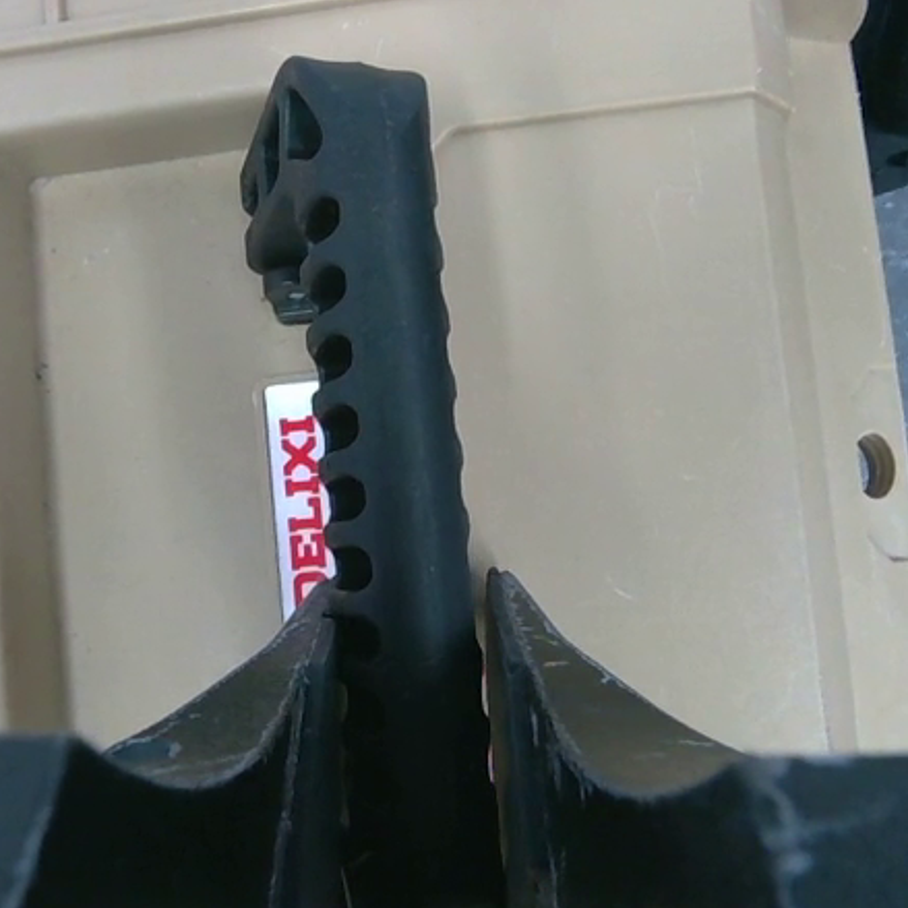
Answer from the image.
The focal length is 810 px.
Which way to the lid at [652, 408] from the tool tip, left or right?
right

Moving forward 50 mm along where it's aimed, does the hand stay short of the lid at [652, 408]?
no

State the lateral offset of the black handle at [362, 305] with respect to the gripper tips. Answer in mm.
left: 10

Find the distance between the black handle at [362, 305] and the camera. Answer in mm. Leave out the unit.
132

